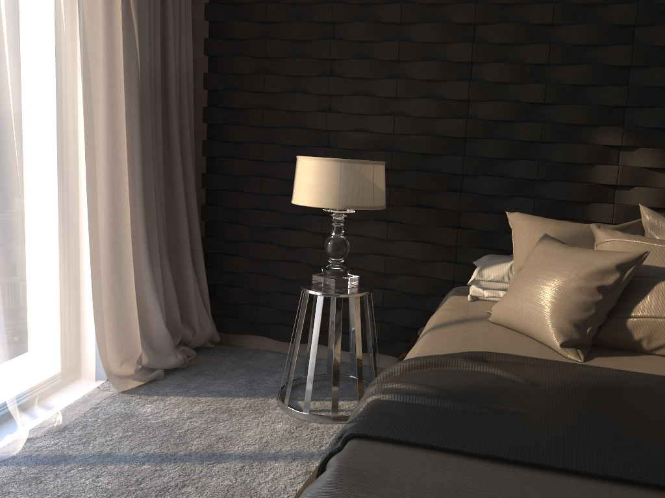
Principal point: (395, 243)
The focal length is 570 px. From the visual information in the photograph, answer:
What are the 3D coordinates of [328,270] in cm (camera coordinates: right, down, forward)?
(-33, 13, 280)

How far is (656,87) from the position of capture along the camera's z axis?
2853 millimetres

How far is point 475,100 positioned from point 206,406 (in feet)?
6.85

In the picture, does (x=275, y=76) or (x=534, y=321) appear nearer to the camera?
(x=534, y=321)

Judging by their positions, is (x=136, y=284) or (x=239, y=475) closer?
(x=239, y=475)

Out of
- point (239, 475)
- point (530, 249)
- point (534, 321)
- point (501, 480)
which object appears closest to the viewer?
point (501, 480)

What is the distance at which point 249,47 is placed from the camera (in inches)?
132

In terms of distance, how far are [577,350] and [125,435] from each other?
1.91m

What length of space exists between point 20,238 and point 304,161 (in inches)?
46.2

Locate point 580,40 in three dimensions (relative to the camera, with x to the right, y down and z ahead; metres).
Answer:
(0.94, -1.03, 2.90)

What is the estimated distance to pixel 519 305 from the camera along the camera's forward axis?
212cm

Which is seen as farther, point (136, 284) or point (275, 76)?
point (275, 76)

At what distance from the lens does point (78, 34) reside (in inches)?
98.2

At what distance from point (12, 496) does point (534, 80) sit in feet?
9.47

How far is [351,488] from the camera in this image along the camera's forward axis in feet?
4.03

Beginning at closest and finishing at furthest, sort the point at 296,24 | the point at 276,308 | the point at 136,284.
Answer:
the point at 136,284 < the point at 296,24 < the point at 276,308

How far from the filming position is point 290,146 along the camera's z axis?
3.38 meters

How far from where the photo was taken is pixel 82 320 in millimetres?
2687

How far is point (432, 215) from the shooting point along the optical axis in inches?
126

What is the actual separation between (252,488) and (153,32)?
2.31m

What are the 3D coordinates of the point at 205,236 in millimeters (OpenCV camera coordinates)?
(-1194, -44, 3594)

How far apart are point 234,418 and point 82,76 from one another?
5.98 feet

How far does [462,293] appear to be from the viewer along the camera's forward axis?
302cm
